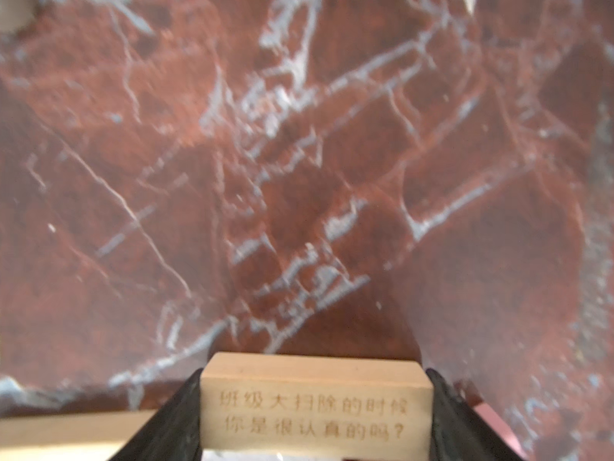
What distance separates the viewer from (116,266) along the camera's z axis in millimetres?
97

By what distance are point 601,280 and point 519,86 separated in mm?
73

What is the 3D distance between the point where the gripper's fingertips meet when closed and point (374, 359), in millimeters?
26

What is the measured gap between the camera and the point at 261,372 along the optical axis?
0.086 meters

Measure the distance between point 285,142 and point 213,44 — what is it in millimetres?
40

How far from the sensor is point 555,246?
93mm

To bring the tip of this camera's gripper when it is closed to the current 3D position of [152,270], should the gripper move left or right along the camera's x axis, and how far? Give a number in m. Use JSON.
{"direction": "left", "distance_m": 0.058}

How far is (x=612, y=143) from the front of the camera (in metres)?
0.090

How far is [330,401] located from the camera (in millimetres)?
83

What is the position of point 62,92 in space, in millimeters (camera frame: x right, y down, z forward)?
(-87, -46, 94)

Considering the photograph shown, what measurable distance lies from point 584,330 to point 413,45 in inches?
4.55

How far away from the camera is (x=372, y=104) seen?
0.300 feet

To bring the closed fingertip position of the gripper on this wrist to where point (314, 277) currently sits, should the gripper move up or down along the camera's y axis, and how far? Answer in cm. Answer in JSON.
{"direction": "up", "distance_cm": 3.5}

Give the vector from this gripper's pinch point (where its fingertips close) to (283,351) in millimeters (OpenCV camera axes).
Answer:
(-9, -9, 3)

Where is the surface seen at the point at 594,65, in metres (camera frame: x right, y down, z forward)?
(0.100, -0.054, 0.089)

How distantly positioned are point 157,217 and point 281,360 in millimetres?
66

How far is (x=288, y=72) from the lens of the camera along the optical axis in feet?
0.300

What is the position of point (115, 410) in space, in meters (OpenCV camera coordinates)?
(-0.074, 0.065, 0.101)

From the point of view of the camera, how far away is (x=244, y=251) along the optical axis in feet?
0.314

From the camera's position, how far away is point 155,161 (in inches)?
3.72

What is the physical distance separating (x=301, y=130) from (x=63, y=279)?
102mm

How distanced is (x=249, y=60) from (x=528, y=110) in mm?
99
